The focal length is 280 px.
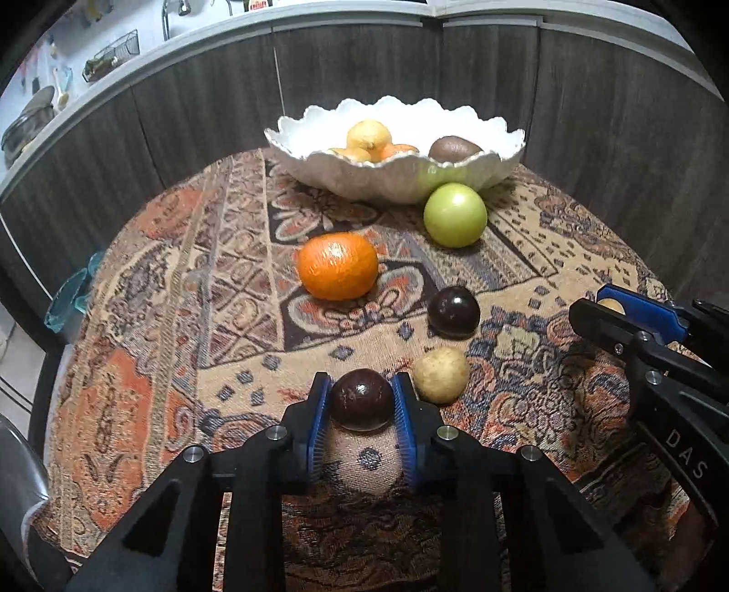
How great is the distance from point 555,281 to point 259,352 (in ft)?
0.68

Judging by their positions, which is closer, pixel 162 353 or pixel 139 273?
pixel 162 353

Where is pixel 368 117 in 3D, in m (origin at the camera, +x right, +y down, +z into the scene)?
(0.010, -0.284, 0.346)

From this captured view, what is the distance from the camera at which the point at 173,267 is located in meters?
0.21

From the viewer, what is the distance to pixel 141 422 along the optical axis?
0.12m

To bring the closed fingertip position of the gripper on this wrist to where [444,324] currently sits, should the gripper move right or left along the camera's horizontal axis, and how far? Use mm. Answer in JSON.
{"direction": "right", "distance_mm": 44}

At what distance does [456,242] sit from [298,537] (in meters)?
0.20

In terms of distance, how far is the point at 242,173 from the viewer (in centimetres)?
33.0

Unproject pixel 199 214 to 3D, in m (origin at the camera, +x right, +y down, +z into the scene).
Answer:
(-0.182, -0.107, 0.265)

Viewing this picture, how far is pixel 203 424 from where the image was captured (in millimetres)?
122

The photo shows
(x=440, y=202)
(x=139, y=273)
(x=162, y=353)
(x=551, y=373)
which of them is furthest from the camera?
(x=139, y=273)

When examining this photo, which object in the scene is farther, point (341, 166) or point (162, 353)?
point (341, 166)

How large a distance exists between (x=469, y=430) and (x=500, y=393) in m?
0.03

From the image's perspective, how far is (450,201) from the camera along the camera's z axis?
0.583ft

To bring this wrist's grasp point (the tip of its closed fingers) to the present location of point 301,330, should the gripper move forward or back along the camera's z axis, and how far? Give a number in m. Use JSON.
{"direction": "forward", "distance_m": 0.031}

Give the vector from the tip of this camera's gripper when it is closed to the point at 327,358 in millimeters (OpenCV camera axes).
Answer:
(-18, -9, 16)

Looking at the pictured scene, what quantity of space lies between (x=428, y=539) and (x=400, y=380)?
2.79 inches

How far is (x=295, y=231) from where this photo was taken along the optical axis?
22.8 centimetres

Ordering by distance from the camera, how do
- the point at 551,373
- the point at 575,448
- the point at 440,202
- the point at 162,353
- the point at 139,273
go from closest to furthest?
1. the point at 575,448
2. the point at 551,373
3. the point at 162,353
4. the point at 440,202
5. the point at 139,273

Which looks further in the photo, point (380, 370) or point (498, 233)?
point (498, 233)

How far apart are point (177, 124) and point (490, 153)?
0.77m

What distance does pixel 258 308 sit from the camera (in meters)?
0.17

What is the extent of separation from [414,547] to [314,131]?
41.5 centimetres

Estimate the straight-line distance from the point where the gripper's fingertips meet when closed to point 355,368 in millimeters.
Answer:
13

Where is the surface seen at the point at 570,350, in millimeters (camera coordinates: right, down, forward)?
(128, 25, 135)

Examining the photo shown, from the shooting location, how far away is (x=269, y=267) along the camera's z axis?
19.8 cm

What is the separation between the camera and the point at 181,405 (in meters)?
0.13
